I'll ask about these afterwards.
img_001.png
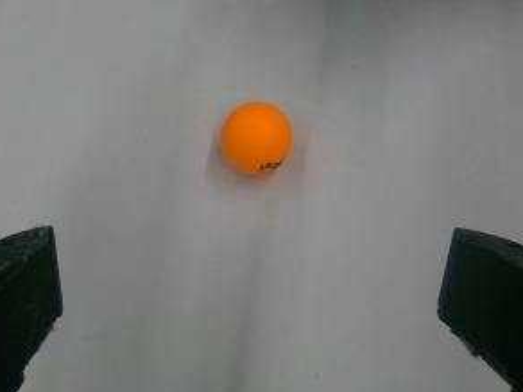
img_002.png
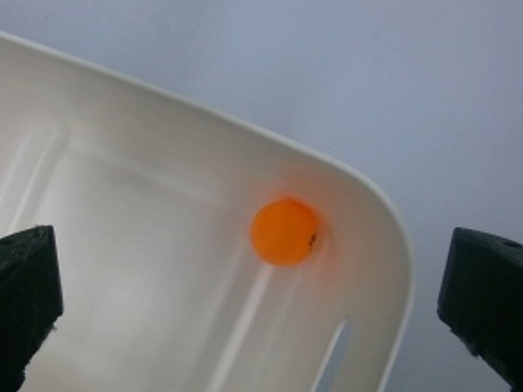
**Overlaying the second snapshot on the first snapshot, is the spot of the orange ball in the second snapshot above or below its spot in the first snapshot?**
Below.

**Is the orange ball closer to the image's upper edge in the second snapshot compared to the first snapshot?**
No.

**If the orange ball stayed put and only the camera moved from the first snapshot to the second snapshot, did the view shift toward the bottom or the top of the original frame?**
The top.

